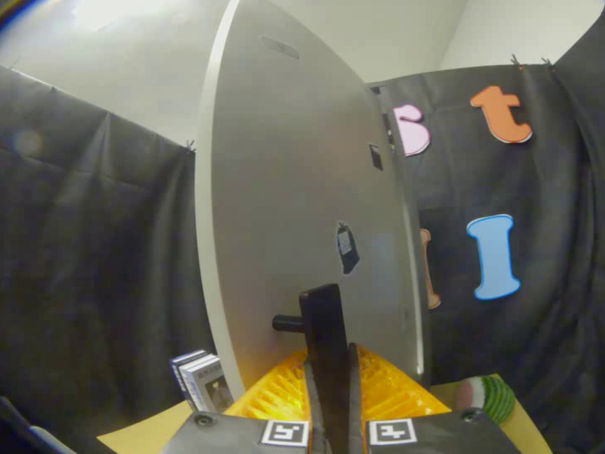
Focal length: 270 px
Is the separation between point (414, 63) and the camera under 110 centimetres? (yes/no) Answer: no
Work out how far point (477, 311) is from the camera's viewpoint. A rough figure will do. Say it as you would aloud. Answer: seventy-three centimetres
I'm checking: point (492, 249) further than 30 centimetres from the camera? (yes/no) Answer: yes
